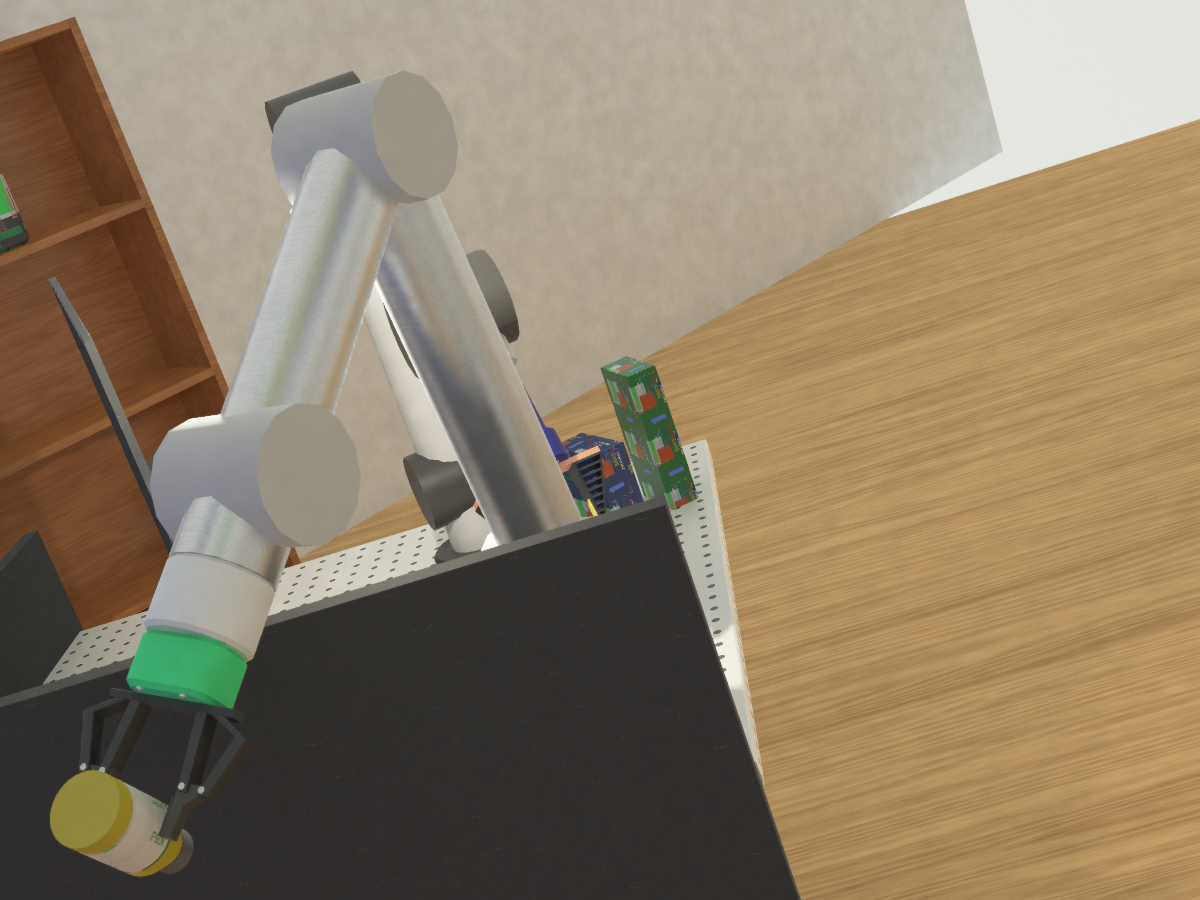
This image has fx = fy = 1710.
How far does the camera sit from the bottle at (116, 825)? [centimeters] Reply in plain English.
I'd say 103 cm.

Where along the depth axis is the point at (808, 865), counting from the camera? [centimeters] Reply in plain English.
The camera is 255 cm from the point at (808, 865).

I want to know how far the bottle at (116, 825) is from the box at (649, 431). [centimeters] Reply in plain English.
About 106 cm apart.

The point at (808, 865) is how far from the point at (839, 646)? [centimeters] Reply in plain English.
Just about 69 cm.

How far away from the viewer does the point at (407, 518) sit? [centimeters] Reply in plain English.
Approximately 473 cm.

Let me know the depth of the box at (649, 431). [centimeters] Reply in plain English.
Depth: 200 cm.

